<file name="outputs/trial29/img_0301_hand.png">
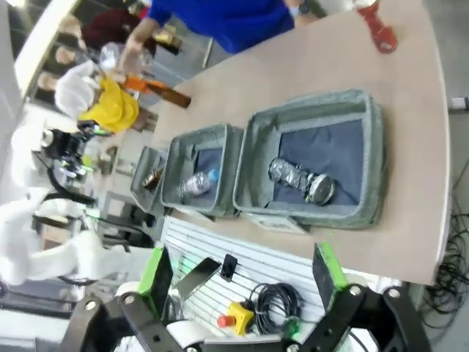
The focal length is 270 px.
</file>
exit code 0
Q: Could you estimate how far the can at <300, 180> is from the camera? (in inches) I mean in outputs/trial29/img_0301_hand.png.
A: 18.8 in
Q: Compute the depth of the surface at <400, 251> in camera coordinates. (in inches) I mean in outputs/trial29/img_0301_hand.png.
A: 13.7 in
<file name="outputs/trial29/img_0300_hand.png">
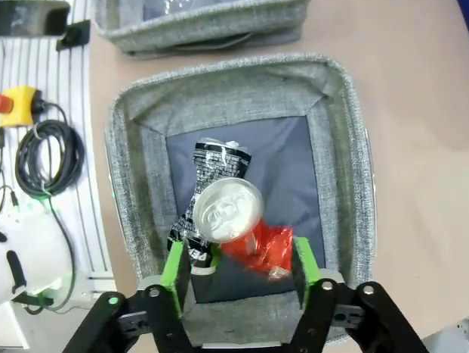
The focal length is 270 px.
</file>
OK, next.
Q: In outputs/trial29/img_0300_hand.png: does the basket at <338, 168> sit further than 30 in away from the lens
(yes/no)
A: no
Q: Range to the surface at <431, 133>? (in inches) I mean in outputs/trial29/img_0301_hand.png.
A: 13.6 in
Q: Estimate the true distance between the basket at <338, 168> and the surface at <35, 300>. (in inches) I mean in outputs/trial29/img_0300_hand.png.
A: 23.2 in
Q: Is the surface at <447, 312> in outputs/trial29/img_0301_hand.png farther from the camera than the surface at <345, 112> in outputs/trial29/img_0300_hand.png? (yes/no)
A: yes
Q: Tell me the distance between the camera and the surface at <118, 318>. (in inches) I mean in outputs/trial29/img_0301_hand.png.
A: 3.5 in
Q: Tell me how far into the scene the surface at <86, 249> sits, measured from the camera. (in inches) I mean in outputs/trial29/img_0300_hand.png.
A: 17.5 in
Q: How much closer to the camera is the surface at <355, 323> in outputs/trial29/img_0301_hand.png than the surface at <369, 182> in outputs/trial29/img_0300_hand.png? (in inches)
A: 5.2 in
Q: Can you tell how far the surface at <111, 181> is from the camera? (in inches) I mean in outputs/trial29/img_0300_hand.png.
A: 9.0 in
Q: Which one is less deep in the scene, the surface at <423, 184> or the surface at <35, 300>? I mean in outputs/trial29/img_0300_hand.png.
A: the surface at <423, 184>
